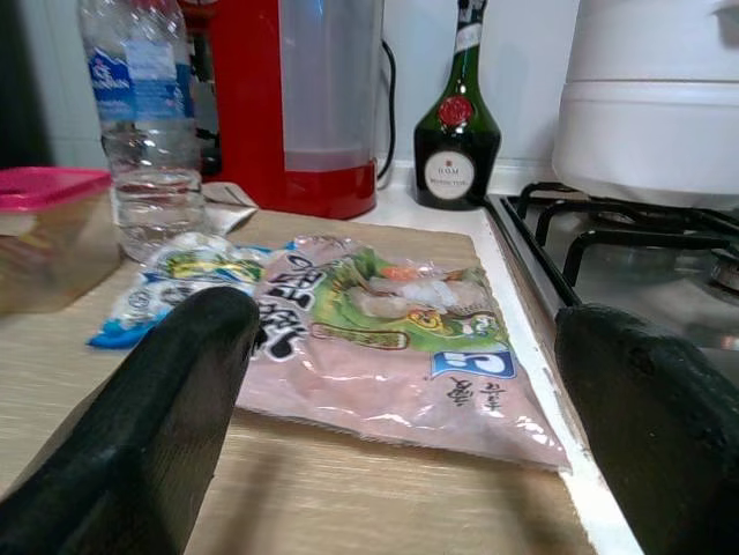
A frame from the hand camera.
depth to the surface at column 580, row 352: 9 cm
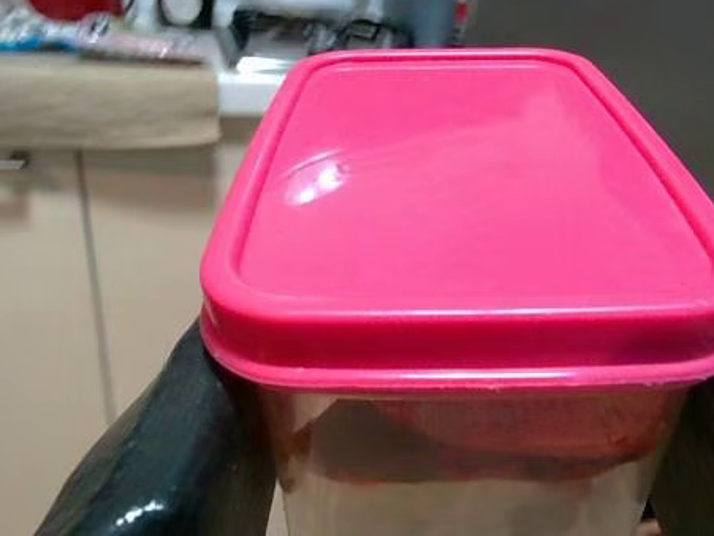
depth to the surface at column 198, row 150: 66 cm
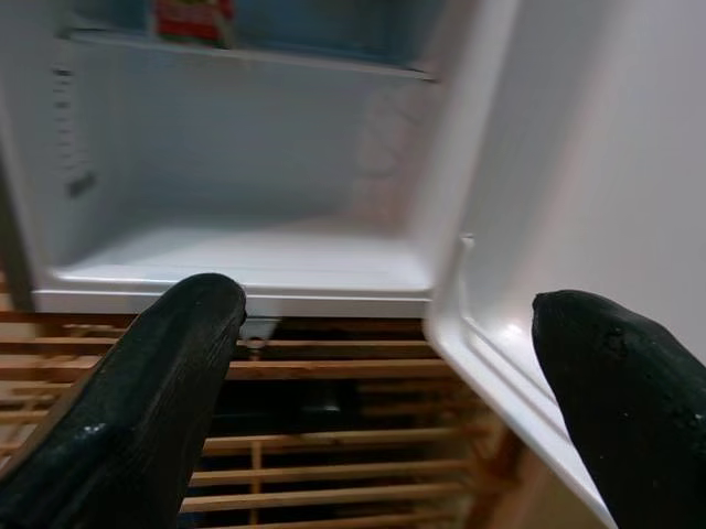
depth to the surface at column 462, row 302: 31 cm
